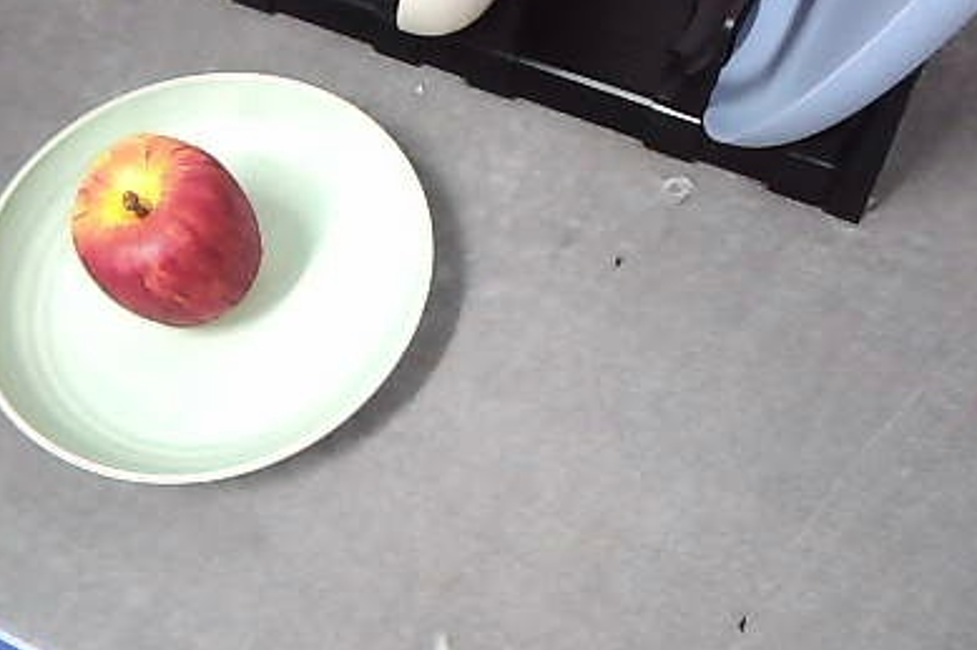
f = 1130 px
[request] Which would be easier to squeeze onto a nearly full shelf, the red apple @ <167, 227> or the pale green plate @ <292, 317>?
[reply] the red apple
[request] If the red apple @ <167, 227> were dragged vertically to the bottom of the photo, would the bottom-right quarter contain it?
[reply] no
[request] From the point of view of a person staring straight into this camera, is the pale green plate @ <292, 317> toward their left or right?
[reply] right
